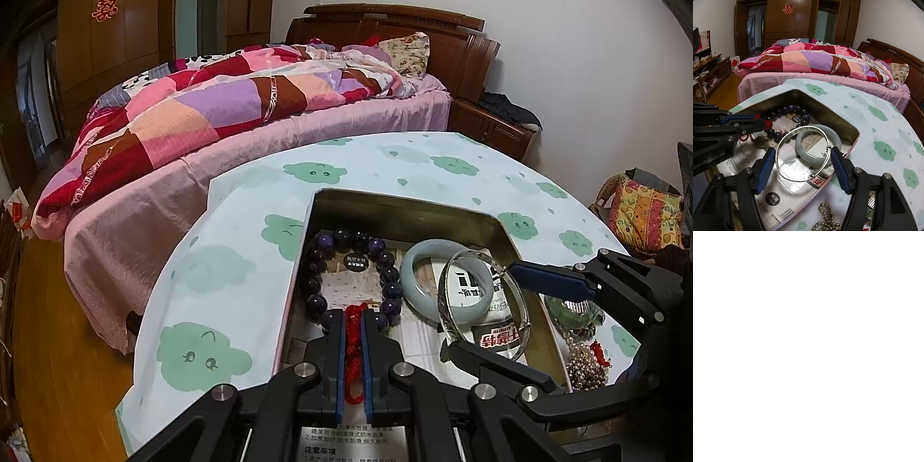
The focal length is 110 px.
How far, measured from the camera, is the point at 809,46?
92.2 centimetres

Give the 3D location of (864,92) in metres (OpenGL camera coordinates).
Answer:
(0.192, 0.080, -0.335)

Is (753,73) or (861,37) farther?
(861,37)

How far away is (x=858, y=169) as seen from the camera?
0.074 m

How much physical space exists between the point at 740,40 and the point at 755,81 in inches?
118.80

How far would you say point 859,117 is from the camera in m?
0.242

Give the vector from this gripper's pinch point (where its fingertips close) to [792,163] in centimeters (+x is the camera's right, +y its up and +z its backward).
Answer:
(-1.5, -2.5, -1.6)

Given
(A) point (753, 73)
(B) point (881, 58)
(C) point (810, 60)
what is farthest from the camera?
(B) point (881, 58)

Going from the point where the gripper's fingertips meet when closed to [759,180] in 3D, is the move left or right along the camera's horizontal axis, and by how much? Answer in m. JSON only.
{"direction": "left", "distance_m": 0.029}

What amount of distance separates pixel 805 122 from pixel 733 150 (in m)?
0.133

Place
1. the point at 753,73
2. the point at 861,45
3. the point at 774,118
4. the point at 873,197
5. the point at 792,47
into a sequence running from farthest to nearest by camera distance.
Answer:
1. the point at 861,45
2. the point at 792,47
3. the point at 753,73
4. the point at 774,118
5. the point at 873,197

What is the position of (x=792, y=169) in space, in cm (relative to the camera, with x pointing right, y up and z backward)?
(-2.2, -7.4, -13.6)

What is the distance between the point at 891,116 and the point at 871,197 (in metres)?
0.249

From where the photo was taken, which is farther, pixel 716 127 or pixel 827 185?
pixel 827 185

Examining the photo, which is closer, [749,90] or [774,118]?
[774,118]

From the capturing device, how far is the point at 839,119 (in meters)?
0.171

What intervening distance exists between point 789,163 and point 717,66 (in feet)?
6.661

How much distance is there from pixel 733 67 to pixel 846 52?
241.0 centimetres

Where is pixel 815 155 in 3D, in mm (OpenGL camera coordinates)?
(12, -61, -159)

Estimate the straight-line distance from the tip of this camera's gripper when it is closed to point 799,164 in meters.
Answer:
0.032

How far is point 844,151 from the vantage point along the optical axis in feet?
0.526

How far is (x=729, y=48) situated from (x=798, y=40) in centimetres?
191.4

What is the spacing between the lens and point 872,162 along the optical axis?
0.158m

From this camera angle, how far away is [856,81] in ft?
2.754

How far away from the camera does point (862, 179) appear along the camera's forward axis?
0.062m

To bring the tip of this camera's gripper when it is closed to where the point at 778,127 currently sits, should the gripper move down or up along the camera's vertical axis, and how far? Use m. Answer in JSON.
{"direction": "up", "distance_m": 0.023}

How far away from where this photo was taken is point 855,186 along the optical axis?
0.060 meters
